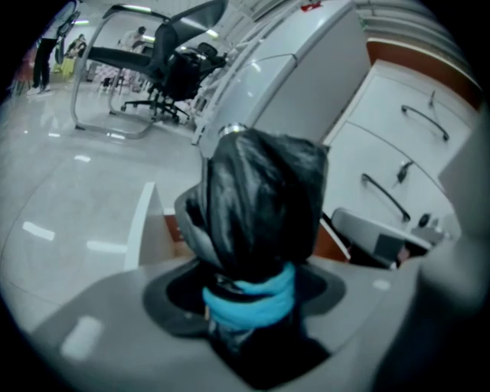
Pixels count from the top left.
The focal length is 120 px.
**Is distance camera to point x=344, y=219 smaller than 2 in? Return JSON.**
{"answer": false}

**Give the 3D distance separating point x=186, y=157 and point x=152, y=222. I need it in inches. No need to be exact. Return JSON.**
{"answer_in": 25}

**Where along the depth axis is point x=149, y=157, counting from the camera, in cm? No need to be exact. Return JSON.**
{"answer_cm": 43}

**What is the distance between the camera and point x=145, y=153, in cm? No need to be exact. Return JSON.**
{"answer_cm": 43}

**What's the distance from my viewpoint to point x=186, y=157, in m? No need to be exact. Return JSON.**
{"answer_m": 0.63}

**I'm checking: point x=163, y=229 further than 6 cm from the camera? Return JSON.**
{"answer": true}

